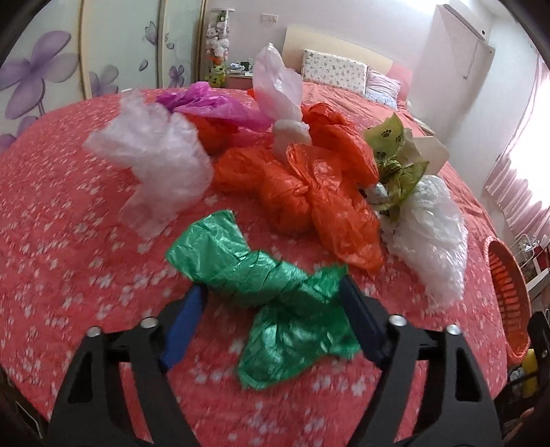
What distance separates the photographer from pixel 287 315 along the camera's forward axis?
0.341 ft

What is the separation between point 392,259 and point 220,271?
0.463 feet

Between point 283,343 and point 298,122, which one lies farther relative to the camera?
point 298,122

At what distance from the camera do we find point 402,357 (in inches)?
1.95

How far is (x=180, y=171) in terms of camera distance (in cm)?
13.2

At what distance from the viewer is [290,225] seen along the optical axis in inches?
5.77

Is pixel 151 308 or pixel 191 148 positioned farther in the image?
pixel 191 148

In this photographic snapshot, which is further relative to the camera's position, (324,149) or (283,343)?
(324,149)

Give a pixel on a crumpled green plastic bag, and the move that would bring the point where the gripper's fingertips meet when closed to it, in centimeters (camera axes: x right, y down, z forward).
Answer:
(261, 272), offset (-0.5, -1.3, -3.5)

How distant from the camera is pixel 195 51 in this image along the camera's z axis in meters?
1.509

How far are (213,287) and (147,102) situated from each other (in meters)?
0.395

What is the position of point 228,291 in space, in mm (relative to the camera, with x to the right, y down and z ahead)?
(-22, 31, 96)

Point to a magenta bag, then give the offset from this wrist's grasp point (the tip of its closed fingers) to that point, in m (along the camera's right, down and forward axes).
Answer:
(206, 103), offset (-0.069, -0.159, 0.054)

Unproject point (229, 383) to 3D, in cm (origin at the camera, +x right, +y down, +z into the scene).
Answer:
(-2.4, 8.3, 8.6)

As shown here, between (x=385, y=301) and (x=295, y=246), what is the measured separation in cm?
8.0

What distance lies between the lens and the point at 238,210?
6.41 inches

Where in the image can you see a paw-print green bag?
[392,154]

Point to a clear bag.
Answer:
(155, 154)

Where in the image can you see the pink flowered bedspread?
(69, 240)

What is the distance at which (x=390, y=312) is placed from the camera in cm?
12.7

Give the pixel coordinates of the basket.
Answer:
[509,285]

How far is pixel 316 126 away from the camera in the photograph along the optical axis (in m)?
0.179

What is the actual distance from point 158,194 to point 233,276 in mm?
84
